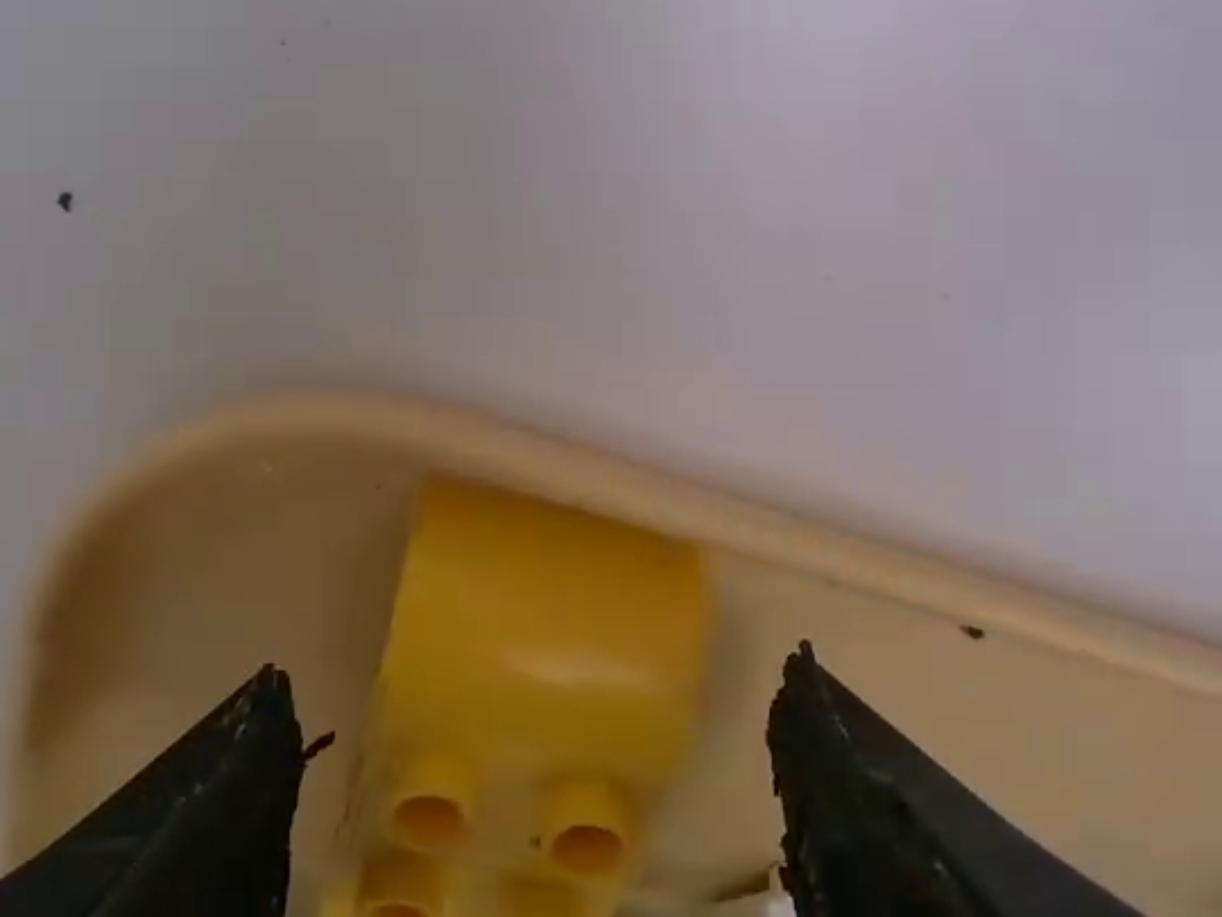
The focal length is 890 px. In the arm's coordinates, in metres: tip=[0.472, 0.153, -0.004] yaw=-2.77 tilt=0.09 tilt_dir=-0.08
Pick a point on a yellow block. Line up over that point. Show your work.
Yellow block: at (548, 628)
Where the gripper would land: (521, 718)
Error right in the picture ≈ 0.002 m
Error up in the picture ≈ 0.017 m
Picture right, in the arm's axes = (cos(yaw), sin(yaw)) = (cos(-2.77), sin(-2.77)) = (-0.932, -0.363)
Picture up, in the arm's axes = (-sin(yaw), cos(yaw)) = (0.363, -0.932)
Move = error right × picture right + error up × picture up = 0.002 × (-0.932, -0.363) + 0.017 × (0.363, -0.932) = (0.004, -0.017) m
New position = tip + move = (0.472, 0.153) + (0.004, -0.017) = (0.476, 0.136) m
Length of the move = √(0.004² + (-0.017)²) = 0.017 m
Already lined up (within 0.02 m)? 0.017 < 0.02, so yes
